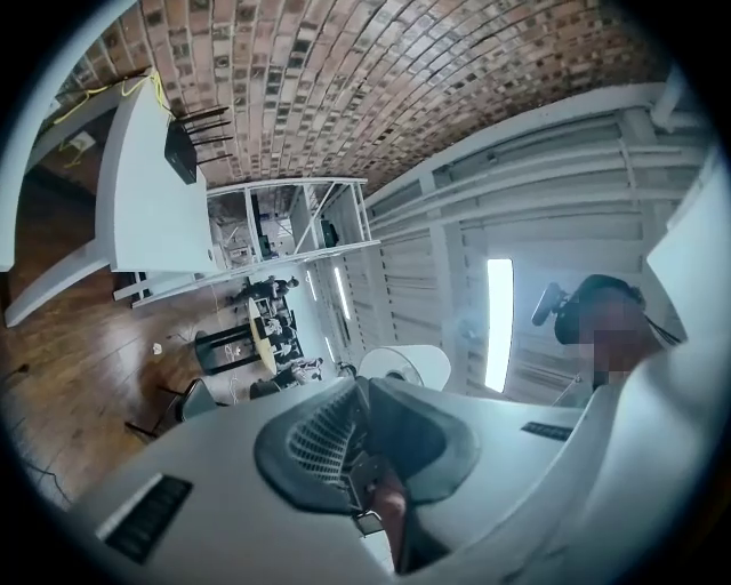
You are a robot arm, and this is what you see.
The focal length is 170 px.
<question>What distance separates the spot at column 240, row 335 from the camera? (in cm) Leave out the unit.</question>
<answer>205.4</answer>
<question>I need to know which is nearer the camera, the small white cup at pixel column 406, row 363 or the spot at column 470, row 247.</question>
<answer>small white cup at pixel column 406, row 363</answer>
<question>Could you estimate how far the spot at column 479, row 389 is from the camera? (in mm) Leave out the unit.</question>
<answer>2245</answer>
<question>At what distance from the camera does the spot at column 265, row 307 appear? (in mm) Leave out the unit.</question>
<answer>5904</answer>
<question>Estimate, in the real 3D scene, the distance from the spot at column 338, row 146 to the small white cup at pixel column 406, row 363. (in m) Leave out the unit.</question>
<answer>1.374</answer>
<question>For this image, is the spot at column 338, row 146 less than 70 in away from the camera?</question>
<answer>yep</answer>
